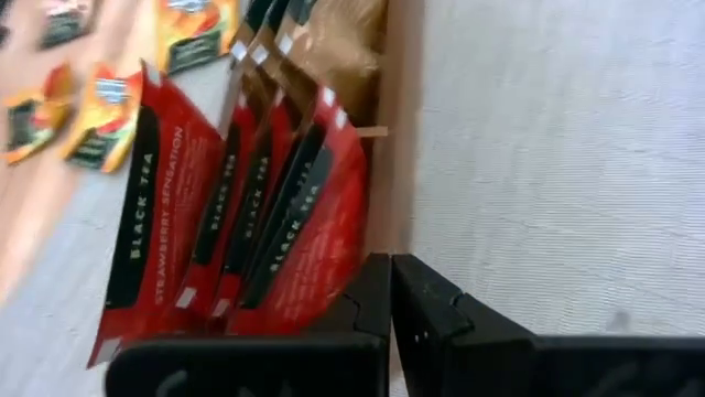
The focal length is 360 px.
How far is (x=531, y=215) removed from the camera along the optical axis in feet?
0.489

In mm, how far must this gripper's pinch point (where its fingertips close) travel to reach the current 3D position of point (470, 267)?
56

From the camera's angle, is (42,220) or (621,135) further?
(42,220)

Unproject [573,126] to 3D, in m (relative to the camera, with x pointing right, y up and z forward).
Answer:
(0.097, 0.033, 0.157)

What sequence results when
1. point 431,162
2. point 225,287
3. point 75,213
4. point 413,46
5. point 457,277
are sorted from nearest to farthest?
point 225,287 → point 457,277 → point 431,162 → point 413,46 → point 75,213

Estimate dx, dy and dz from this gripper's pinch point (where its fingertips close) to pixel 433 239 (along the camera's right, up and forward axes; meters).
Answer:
(0.024, 0.001, 0.048)

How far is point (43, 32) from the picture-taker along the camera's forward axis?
0.318 metres

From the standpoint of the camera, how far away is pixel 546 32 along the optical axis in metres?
0.176

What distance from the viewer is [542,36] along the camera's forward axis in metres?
0.176

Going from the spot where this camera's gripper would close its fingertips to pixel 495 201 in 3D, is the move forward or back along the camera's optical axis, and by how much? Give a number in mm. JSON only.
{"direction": "forward", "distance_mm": 46}

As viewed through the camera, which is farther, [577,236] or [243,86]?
[577,236]

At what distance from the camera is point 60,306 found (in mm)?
206

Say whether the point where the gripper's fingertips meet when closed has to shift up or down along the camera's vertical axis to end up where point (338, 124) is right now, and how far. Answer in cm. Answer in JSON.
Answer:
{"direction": "up", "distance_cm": 4.1}

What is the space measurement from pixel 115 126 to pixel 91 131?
0.022m

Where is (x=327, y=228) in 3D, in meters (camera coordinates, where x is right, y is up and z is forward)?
(-0.008, -0.008, 0.105)

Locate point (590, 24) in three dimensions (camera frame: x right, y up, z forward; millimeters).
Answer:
(114, 85, 171)

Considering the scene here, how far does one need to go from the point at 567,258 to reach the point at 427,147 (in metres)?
0.077

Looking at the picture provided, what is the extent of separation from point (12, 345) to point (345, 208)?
0.236 meters

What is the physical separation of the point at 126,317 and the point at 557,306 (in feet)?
0.480

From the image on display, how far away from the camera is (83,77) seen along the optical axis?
0.910ft

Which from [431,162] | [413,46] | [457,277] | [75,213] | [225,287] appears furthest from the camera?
[75,213]

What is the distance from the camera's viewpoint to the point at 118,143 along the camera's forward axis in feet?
0.767

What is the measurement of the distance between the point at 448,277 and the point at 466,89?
3.69 inches

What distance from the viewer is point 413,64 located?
0.193m

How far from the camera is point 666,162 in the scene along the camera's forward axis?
141mm

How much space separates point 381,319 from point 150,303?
75mm

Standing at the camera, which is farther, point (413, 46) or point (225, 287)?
point (413, 46)
